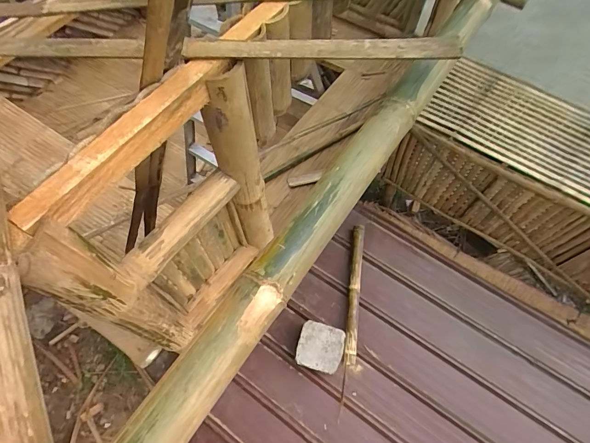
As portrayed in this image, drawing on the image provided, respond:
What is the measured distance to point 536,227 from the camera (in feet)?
6.225

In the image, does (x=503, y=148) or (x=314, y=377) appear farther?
(x=314, y=377)

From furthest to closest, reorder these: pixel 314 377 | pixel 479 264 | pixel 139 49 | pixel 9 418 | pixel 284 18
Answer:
pixel 479 264
pixel 314 377
pixel 284 18
pixel 139 49
pixel 9 418

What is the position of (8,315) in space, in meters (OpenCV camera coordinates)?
(-0.335, 0.110, 0.413)

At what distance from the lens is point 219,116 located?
660 mm

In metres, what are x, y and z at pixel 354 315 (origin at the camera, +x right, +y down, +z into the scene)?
(0.350, 0.554, 2.094)

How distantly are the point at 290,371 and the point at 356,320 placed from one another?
1.628 ft

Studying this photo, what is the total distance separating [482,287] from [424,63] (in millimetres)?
1957

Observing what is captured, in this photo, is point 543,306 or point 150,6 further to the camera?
point 543,306

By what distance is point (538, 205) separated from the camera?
178.4 centimetres

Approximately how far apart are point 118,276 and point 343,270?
179.3 centimetres

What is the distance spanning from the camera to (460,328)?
2040 mm

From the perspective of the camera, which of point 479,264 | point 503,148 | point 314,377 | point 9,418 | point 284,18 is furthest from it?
point 479,264

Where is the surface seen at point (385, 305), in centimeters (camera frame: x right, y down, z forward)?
(55.0, 51.1, 214.1)

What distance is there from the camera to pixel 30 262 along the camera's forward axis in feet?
1.529

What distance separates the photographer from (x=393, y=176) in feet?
7.878

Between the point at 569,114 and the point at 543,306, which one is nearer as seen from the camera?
the point at 569,114

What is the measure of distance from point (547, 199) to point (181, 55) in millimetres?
1826

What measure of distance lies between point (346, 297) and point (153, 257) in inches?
60.48

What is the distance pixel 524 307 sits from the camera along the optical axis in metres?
2.126

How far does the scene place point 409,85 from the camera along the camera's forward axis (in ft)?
2.054

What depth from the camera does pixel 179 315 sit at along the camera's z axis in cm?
102.2

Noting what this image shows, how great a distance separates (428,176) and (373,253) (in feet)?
1.932
